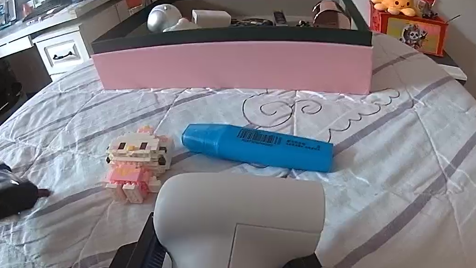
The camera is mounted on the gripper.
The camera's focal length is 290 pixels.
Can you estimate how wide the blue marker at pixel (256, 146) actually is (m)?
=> About 0.024 meters
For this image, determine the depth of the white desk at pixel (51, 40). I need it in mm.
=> About 995 millimeters
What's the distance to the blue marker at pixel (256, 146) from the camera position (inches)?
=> About 7.1 inches
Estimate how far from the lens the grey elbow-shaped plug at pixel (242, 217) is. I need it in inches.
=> About 3.2 inches
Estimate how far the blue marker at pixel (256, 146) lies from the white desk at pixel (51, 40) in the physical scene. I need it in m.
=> About 1.165 meters
